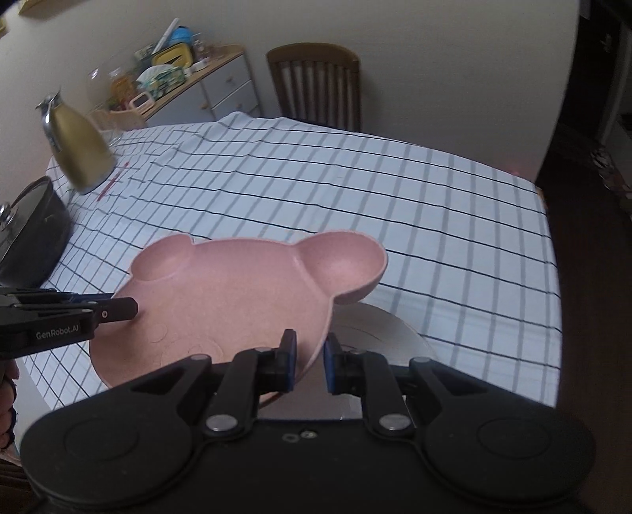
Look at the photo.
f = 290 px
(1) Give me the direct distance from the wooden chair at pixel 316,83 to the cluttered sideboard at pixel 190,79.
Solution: Approximately 497 mm.
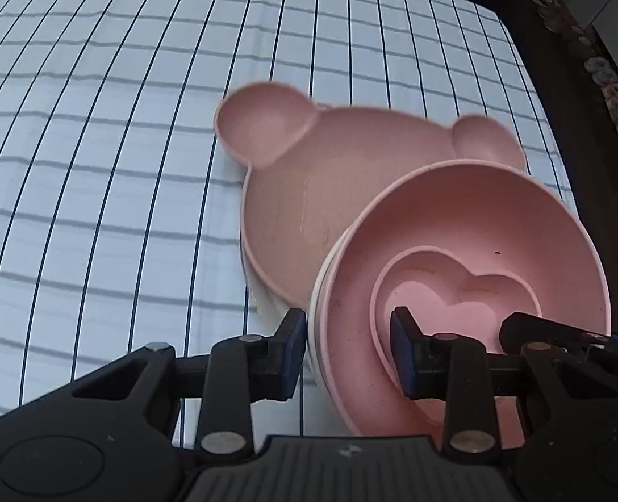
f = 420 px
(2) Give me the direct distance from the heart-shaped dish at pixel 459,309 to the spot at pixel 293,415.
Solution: Approximately 147 mm.
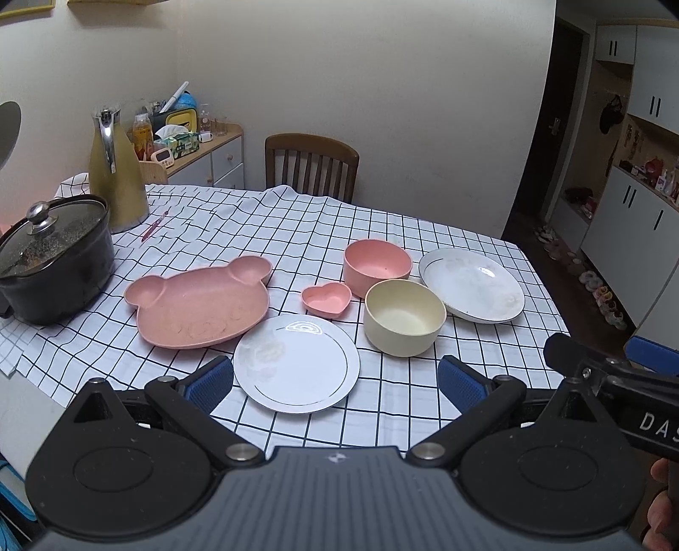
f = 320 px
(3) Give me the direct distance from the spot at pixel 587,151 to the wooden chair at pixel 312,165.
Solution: Approximately 2724 mm.
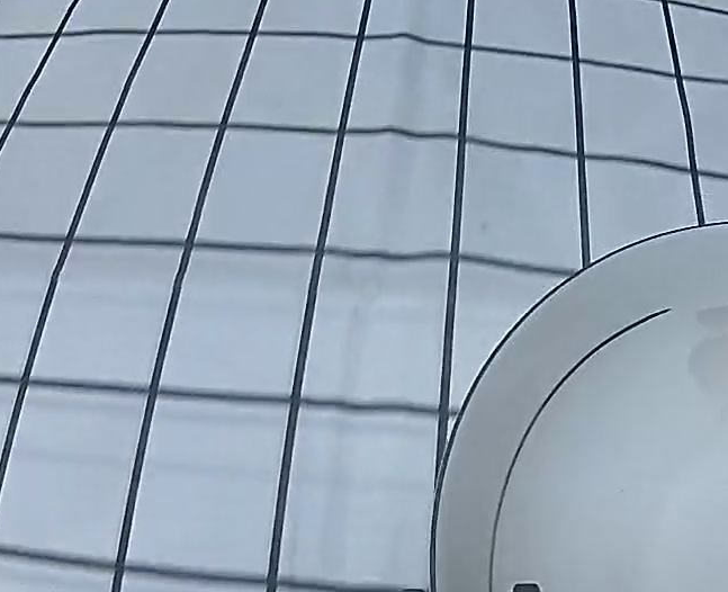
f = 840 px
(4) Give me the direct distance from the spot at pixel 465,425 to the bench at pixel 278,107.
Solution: Approximately 147 mm.
